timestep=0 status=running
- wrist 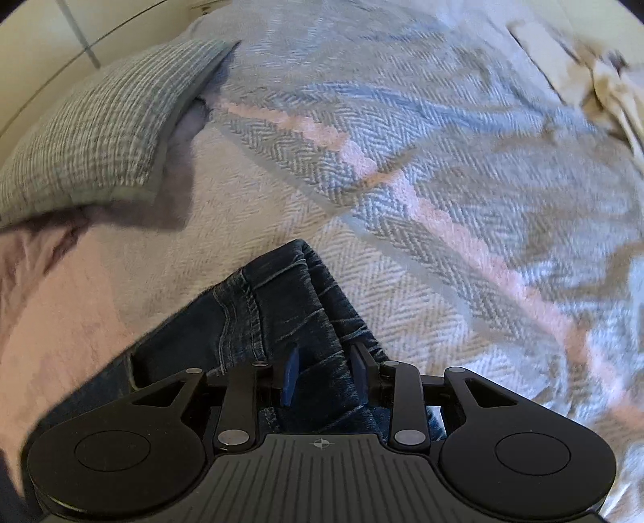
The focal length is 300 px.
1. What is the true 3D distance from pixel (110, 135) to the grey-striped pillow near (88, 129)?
35 mm
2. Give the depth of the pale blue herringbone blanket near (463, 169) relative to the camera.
221 mm
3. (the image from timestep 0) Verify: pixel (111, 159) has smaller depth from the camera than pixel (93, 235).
yes
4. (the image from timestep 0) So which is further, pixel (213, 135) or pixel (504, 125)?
pixel (213, 135)
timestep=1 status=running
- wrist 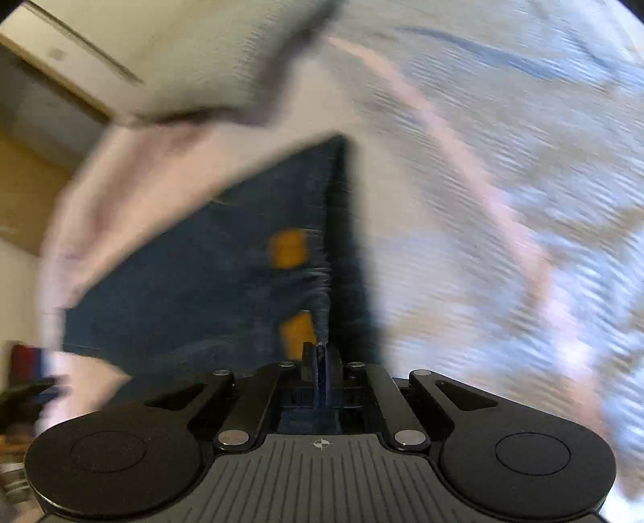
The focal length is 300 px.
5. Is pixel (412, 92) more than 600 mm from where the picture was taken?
no
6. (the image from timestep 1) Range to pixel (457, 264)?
173 mm
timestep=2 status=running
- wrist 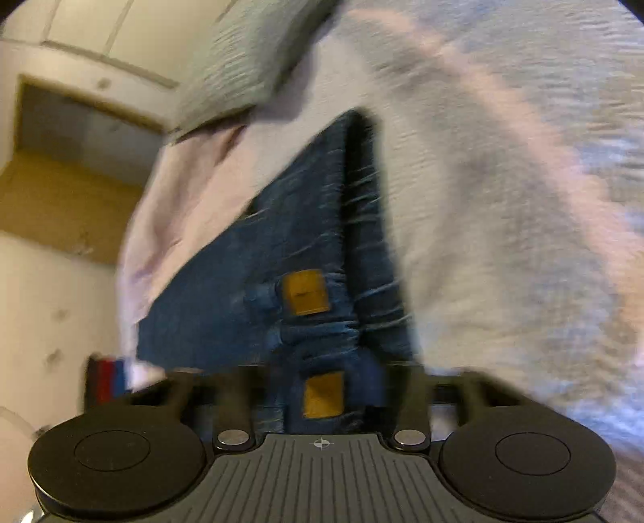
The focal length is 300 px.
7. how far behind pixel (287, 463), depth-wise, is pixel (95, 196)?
1752 mm
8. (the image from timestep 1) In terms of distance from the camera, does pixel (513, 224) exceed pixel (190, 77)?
no
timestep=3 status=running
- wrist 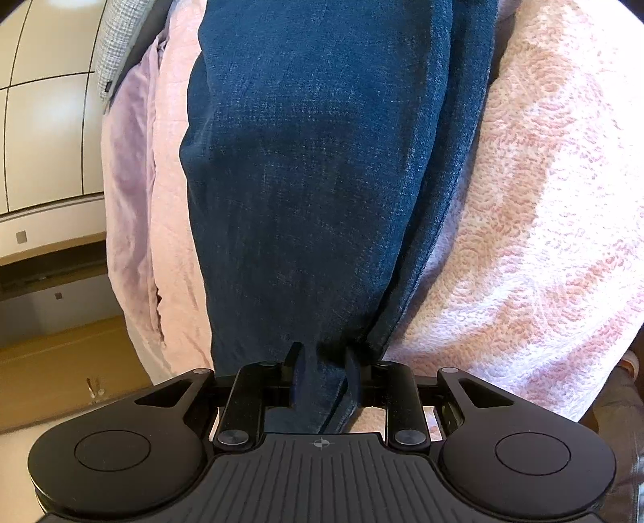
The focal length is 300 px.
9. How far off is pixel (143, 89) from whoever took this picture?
457 mm
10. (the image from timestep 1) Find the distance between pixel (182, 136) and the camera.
443 mm
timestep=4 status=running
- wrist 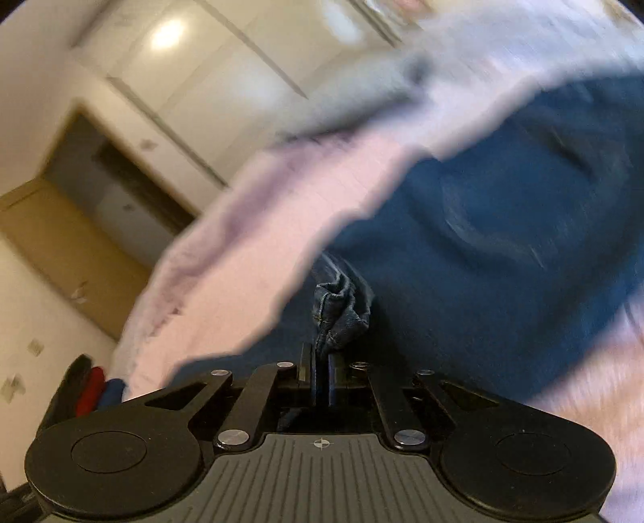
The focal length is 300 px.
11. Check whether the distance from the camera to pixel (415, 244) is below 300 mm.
yes
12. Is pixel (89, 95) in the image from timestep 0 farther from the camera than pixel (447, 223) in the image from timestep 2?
yes
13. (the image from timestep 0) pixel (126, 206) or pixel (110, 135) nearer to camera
pixel (110, 135)
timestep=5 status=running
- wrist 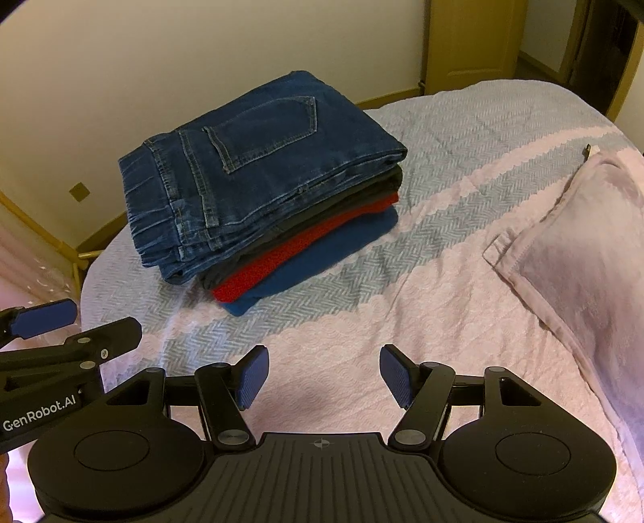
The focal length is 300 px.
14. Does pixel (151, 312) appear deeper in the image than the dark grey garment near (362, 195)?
yes
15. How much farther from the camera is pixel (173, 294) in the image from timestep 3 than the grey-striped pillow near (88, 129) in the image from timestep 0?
359 mm
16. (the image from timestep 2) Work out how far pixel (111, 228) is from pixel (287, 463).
2426 mm
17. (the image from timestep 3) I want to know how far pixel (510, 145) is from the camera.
90 mm
